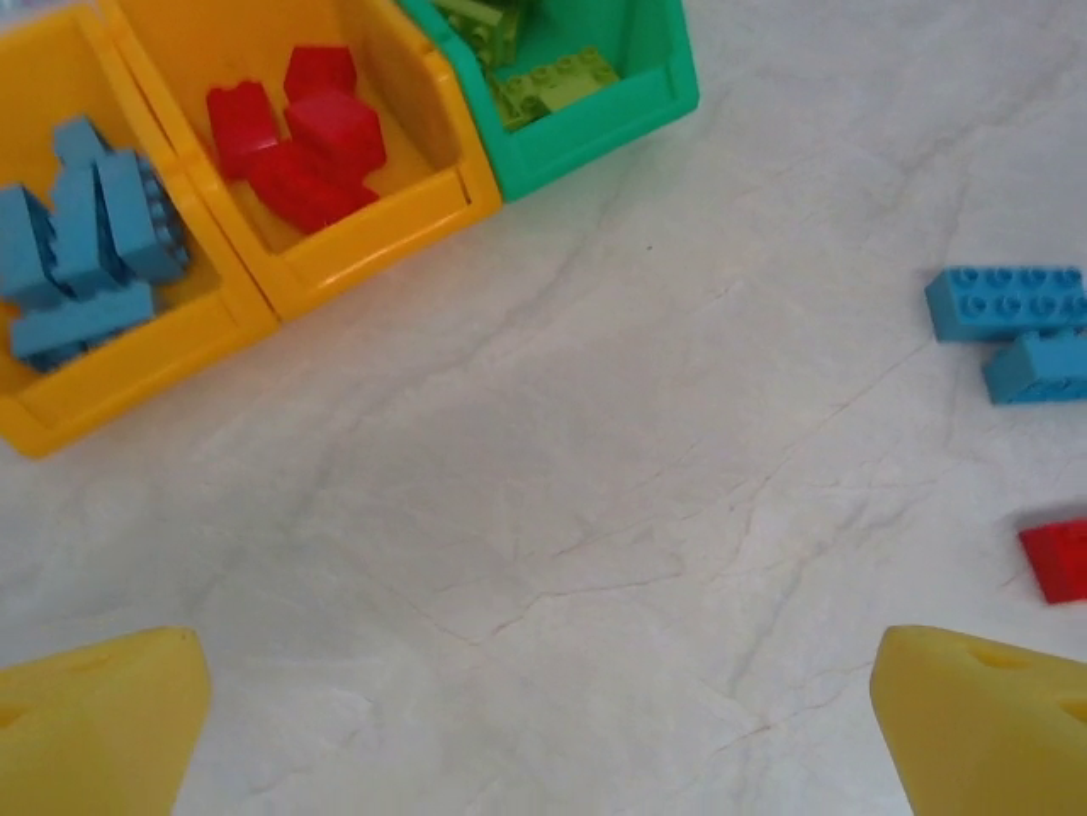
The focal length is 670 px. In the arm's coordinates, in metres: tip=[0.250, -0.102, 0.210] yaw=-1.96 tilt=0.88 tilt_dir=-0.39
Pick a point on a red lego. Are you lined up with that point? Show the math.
Red lego: pixel (1055, 548)
Spot straight below the gripper: (542, 694)
Offset right in the image ~ 0.211 m
Offset up in the image ~ 0.051 m
Image right, in the arm's axes = (cos(yaw), sin(yaw)) = (cos(-1.96), sin(-1.96)) = (-0.379, -0.925)
Image up, in the arm's axes = (-sin(yaw), cos(yaw)) = (0.925, -0.379)
Move = offset right * image right + offset up * image up = 0.211 * (-0.379, -0.925) + 0.051 * (0.925, -0.379) = (-0.033, -0.215) m
New position = tip + move = (0.250, -0.102) + (-0.033, -0.215) = (0.217, -0.317) m
Length of the move = sqrt((-0.033)**2 + (-0.215)**2) = 0.218 m
Lined up (within 0.02 m)? 0.218 >= 0.02, so no
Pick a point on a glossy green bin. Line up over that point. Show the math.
Glossy green bin: pixel (639, 34)
Spot straight below the gripper: (542, 694)
Offset right in the image ~ 0.055 m
Offset up in the image ~ 0.316 m
Image right, in the arm's axes = (cos(yaw), sin(yaw)) = (cos(-1.96), sin(-1.96)) = (-0.379, -0.925)
Image up, in the arm's axes = (-sin(yaw), cos(yaw)) = (0.925, -0.379)
Move = offset right * image right + offset up * image up = 0.055 * (-0.379, -0.925) + 0.316 * (0.925, -0.379) = (0.271, -0.171) m
New position = tip + move = (0.250, -0.102) + (0.271, -0.171) = (0.521, -0.273) m
Length of the move = sqrt(0.271**2 + (-0.171)**2) = 0.320 m
Lined up already (within 0.02 m)? 0.320 >= 0.02, so no
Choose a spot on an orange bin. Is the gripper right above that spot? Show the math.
Orange bin: pixel (191, 46)
Spot straight below the gripper: (542, 694)
Offset right in the image ~ -0.179 m
Offset up in the image ~ 0.311 m
Image right, in the arm's axes = (cos(yaw), sin(yaw)) = (cos(-1.96), sin(-1.96)) = (-0.379, -0.925)
Image up, in the arm's axes = (-sin(yaw), cos(yaw)) = (0.925, -0.379)
Move = offset right * image right + offset up * image up = -0.179 * (-0.379, -0.925) + 0.311 * (0.925, -0.379) = (0.356, 0.048) m
New position = tip + move = (0.250, -0.102) + (0.356, 0.048) = (0.606, -0.054) m
Length of the move = sqrt(0.356**2 + 0.048**2) = 0.359 m
Lined up (within 0.02 m)? 0.359 >= 0.02, so no
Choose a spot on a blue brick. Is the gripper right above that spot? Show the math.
Blue brick: pixel (982, 305)
Spot straight below the gripper: (542, 694)
Offset right in the image ~ 0.207 m
Offset up in the image ~ 0.163 m
Image right, in the arm's axes = (cos(yaw), sin(yaw)) = (cos(-1.96), sin(-1.96)) = (-0.379, -0.925)
Image up, in the arm's axes = (-sin(yaw), cos(yaw)) = (0.925, -0.379)
Move = offset right * image right + offset up * image up = 0.207 * (-0.379, -0.925) + 0.163 * (0.925, -0.379) = (0.072, -0.253) m
New position = tip + move = (0.250, -0.102) + (0.072, -0.253) = (0.322, -0.355) m
Length of the move = sqrt(0.072**2 + (-0.253)**2) = 0.263 m
Lined up (within 0.02 m)? 0.263 >= 0.02, so no
